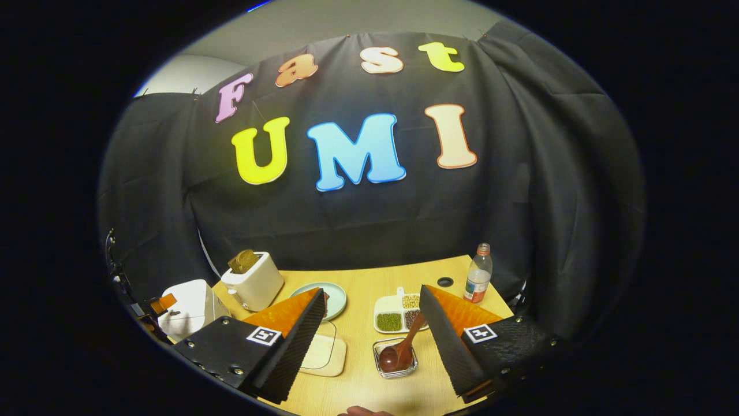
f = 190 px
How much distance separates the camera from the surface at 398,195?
The surface at 398,195 sits about 0.727 metres away.

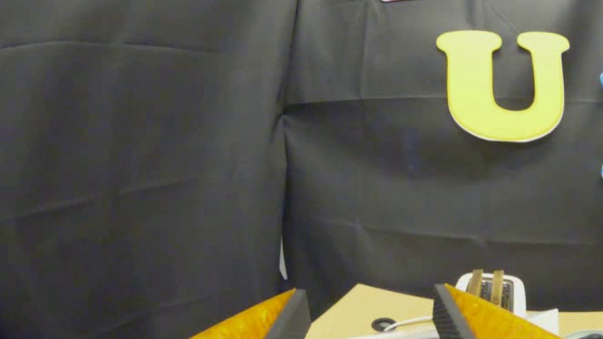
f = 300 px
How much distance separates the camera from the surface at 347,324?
The surface at 347,324 sits about 0.606 metres away.

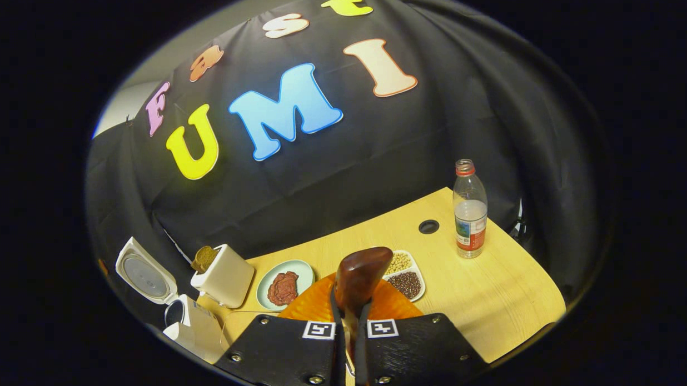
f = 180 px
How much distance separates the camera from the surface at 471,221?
The surface at 471,221 sits about 0.236 metres away.

